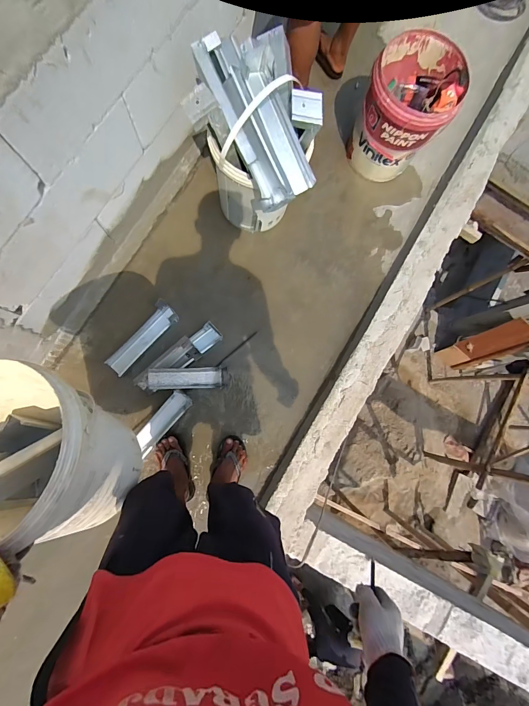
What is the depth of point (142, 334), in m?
1.168
